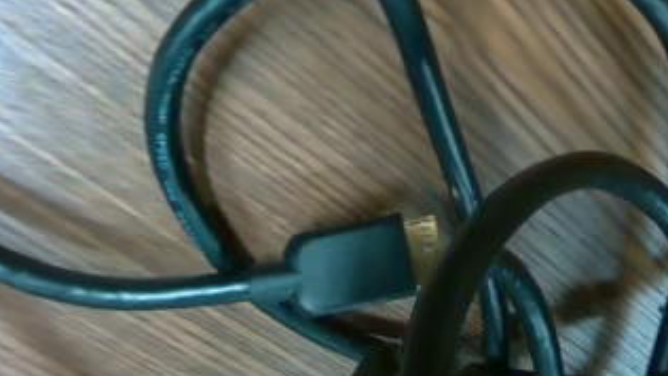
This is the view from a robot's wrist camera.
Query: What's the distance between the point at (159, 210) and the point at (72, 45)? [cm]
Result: 3.2 cm
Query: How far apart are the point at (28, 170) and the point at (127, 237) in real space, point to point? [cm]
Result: 2.0 cm
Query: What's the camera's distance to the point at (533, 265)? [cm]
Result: 13.7 cm
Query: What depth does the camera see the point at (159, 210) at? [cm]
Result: 13.0 cm
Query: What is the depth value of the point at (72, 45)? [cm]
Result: 11.7 cm
